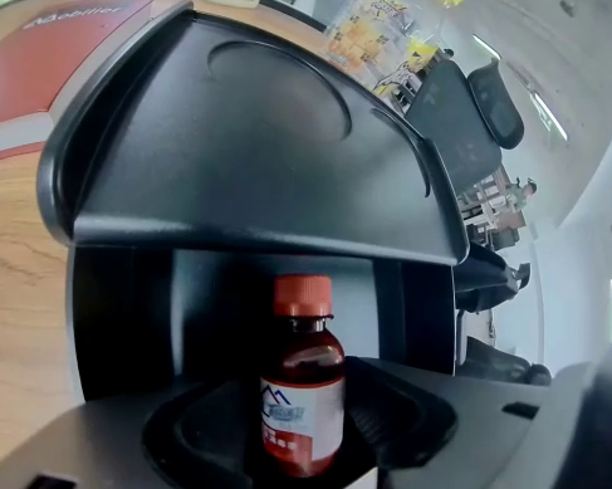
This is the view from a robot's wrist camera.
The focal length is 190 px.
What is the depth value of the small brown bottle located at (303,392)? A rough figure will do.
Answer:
6 centimeters.
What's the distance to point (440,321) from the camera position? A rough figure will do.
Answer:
15 centimeters.
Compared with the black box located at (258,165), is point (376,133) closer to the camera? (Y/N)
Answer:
N.
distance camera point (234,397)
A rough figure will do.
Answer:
6 centimeters.
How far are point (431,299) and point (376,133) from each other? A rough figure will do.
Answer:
15 centimeters.
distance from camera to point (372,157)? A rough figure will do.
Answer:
10 centimeters.
